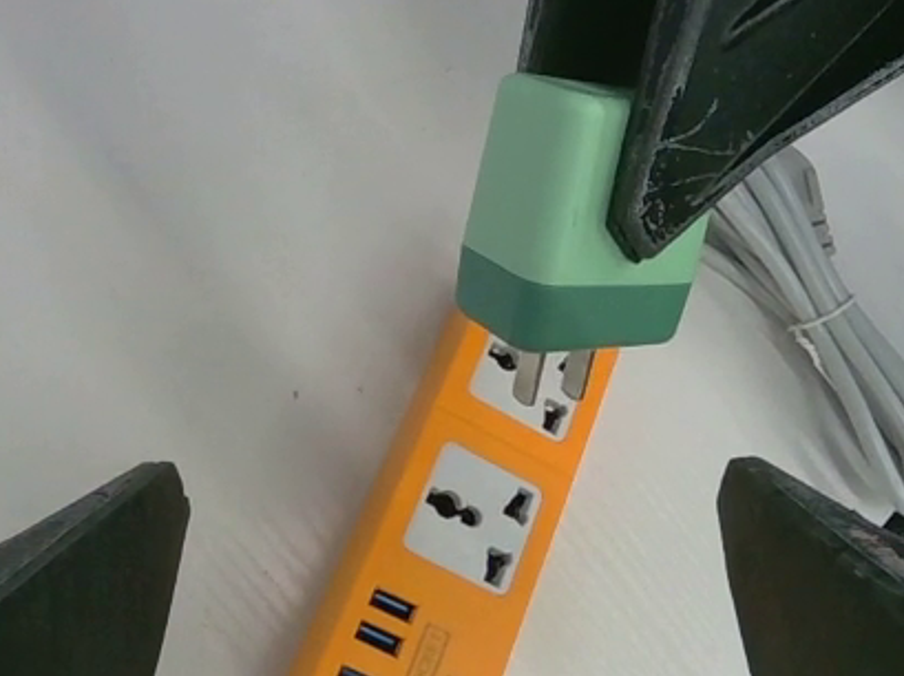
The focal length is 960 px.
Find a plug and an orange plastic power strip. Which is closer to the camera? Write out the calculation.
Plug: at (555, 292), depth ≈ 16.2 cm
Orange plastic power strip: at (398, 666), depth ≈ 24.9 cm
Comparison: 16.2 < 24.9
Closer: plug
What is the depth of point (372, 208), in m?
0.320
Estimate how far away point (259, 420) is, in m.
0.285
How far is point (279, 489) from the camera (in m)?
0.281
